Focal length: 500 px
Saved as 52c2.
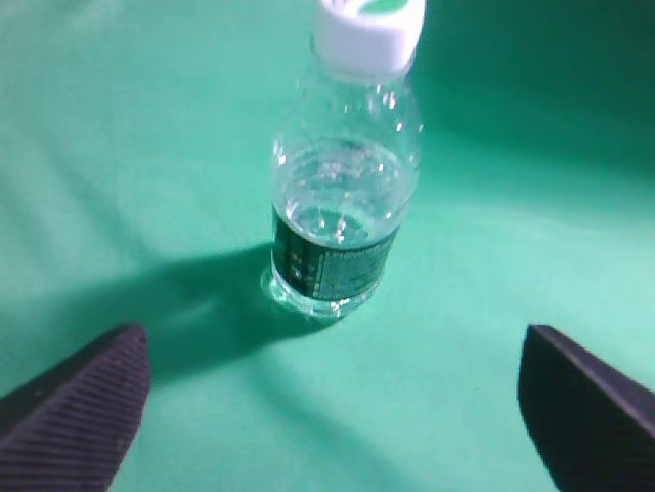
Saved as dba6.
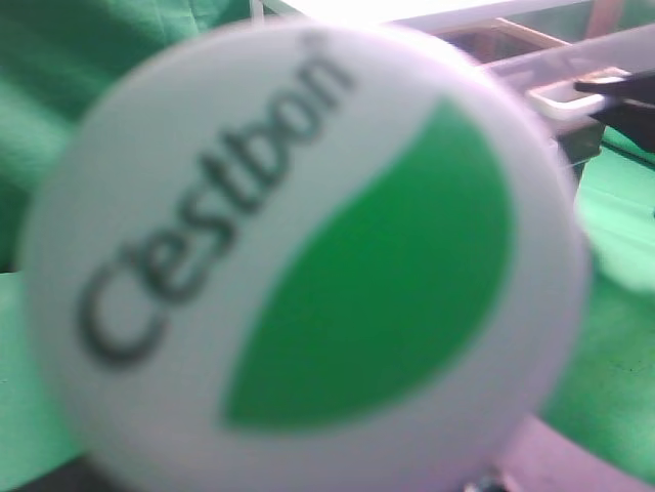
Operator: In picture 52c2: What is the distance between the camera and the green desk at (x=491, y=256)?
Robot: Its depth is about 330 mm.
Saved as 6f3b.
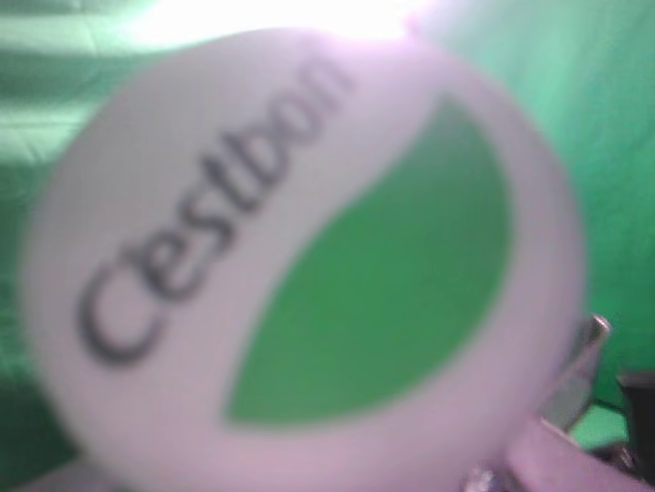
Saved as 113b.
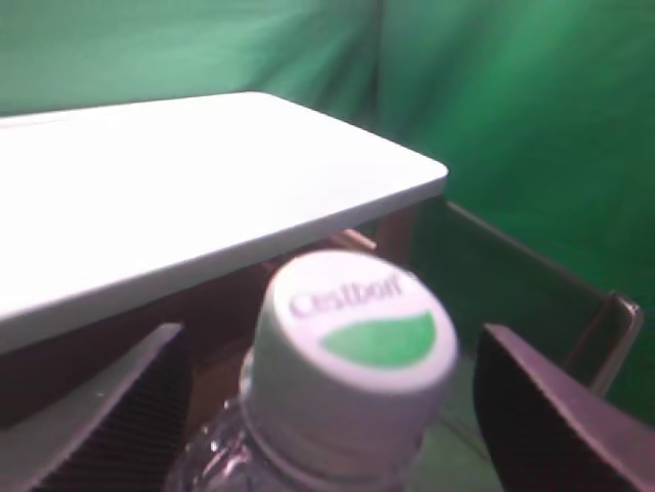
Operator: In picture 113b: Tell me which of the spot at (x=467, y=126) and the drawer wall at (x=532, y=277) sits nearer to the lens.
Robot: Pretty sure it's the drawer wall at (x=532, y=277).
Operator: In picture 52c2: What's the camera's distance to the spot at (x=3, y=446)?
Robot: It's about 70 mm away.
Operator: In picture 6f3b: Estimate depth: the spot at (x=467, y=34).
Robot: It's roughly 665 mm from the lens.
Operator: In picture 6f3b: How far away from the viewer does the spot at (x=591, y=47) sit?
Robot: Close to 562 mm.
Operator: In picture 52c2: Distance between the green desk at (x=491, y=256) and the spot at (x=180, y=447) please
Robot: I'd say 216 mm.
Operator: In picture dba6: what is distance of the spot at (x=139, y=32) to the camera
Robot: About 559 mm from the camera.
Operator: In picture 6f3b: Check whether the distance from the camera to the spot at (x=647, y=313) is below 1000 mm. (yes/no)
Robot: Yes.
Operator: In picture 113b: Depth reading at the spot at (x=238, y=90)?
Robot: Roughly 549 mm.
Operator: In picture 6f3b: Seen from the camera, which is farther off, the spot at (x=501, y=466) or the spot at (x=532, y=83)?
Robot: That would be the spot at (x=532, y=83).
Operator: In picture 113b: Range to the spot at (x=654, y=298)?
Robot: The camera is 468 mm from the spot at (x=654, y=298).
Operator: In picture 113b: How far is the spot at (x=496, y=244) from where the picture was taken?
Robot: 359 mm, roughly.
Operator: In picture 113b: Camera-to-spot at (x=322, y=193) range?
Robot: Somewhere near 338 mm.
